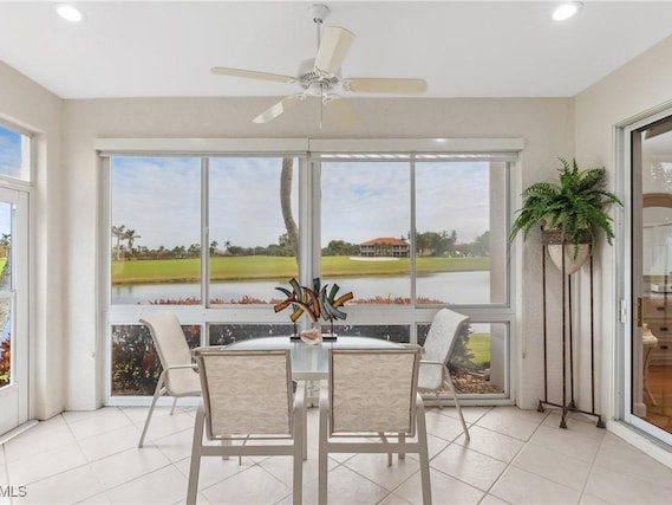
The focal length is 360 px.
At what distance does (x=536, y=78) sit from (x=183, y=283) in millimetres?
3427

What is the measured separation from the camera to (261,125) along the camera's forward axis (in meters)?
3.15

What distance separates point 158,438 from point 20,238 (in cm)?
194

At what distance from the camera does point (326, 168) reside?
10.7 feet

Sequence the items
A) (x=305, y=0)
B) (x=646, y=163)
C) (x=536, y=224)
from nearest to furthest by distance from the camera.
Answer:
(x=305, y=0) < (x=646, y=163) < (x=536, y=224)

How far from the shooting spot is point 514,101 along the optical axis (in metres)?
3.24

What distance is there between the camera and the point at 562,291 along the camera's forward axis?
312 cm

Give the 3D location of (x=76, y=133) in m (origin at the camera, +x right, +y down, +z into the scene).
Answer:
(-2.30, -1.05, 3.07)

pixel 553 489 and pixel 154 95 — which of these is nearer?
pixel 553 489

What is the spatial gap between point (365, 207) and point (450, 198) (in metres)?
0.79

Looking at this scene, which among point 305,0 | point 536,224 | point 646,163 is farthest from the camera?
point 536,224

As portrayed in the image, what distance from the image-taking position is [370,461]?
2.36m

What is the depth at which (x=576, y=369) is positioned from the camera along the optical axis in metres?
3.20

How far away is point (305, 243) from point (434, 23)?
1850mm

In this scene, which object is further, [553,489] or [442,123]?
[442,123]

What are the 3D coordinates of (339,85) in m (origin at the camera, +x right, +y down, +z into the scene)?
(0.02, -0.93, 1.99)

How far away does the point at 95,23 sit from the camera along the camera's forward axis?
2.09 meters

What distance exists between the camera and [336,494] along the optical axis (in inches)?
80.6

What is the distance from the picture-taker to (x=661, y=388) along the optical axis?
262 centimetres

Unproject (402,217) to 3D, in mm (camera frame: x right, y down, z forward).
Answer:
(602, -324, 3302)

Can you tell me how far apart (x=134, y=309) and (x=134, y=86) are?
191cm

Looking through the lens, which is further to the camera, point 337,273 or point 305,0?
point 337,273

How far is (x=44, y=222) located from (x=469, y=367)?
3.96 meters
